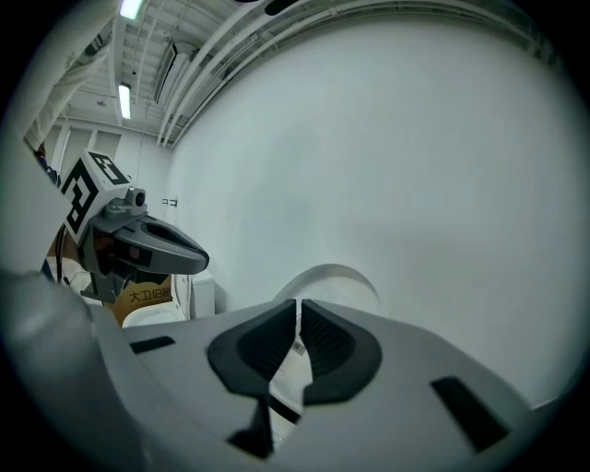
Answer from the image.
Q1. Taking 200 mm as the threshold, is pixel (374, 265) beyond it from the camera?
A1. Yep.

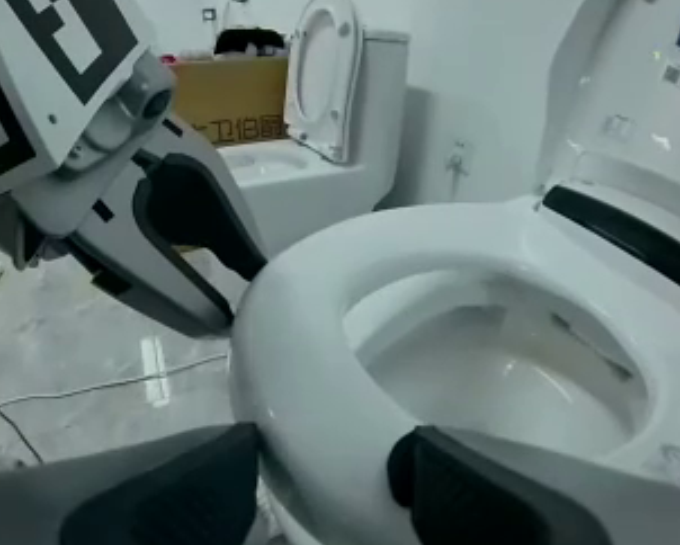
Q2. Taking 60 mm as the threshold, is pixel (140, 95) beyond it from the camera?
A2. Yep.

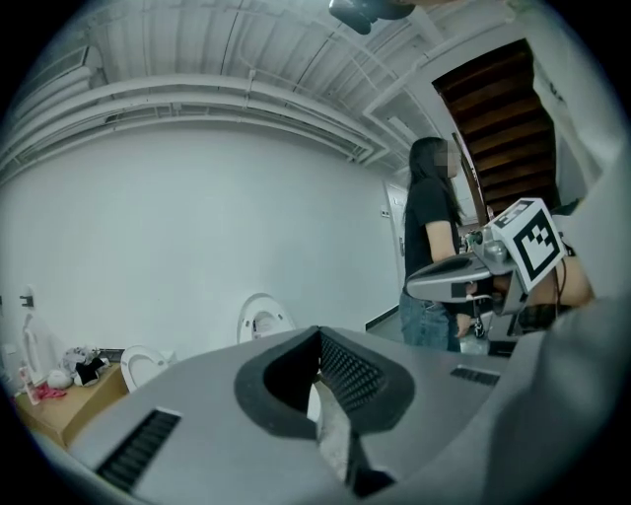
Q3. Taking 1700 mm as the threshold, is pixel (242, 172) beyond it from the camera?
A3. Nope.

